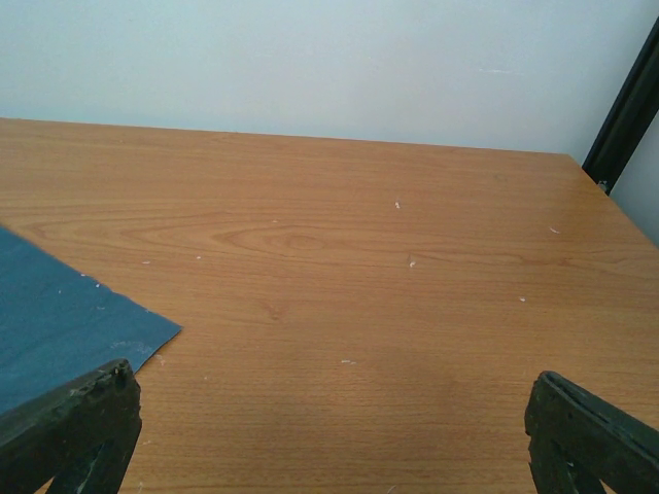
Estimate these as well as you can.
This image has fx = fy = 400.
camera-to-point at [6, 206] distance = 31.9 centimetres
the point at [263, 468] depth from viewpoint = 17.8 centimetres
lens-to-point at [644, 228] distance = 40.9 centimetres
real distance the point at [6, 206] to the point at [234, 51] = 24.9 centimetres
